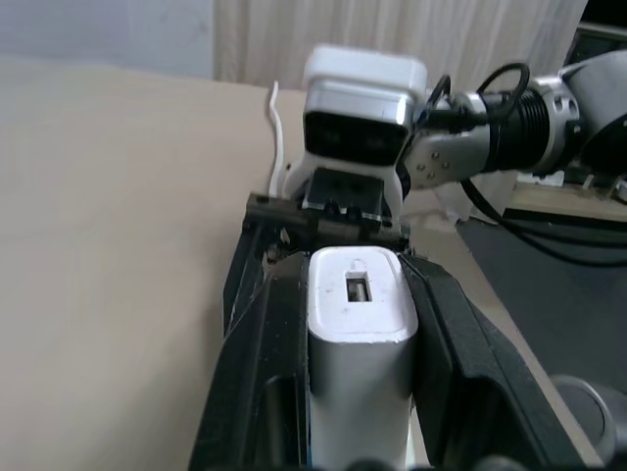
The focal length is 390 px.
[request] What distance separates the white charger @ column 360, row 325 from the camera? Measure in cm. No need to be exact. Leave out the unit.
[reply] 7
[request] How much distance separates the camera from the surface at column 597, row 100? Measure in cm. No need to be exact. Leave out the unit.
[reply] 24
[request] I need to know: is the surface at column 343, row 145 over 30 centimetres from the camera?
[reply] No
[request] distance camera the surface at column 316, row 271
Measure in cm. No need to be exact. Leave out the unit.
[reply] 9
[request] What's the depth of the surface at column 341, row 198 in this frame? Measure in cm. No need to be exact. Leave out the unit.
[reply] 17
[request] Say the depth of the surface at column 411, row 20. Measure in cm. No need to be exact. Leave out the unit.
[reply] 124
[request] Judging from the image, how far is the surface at column 300, row 18 from the surface at column 411, row 20? Measure in cm. No need to be exact. Leave out the unit.
[reply] 36
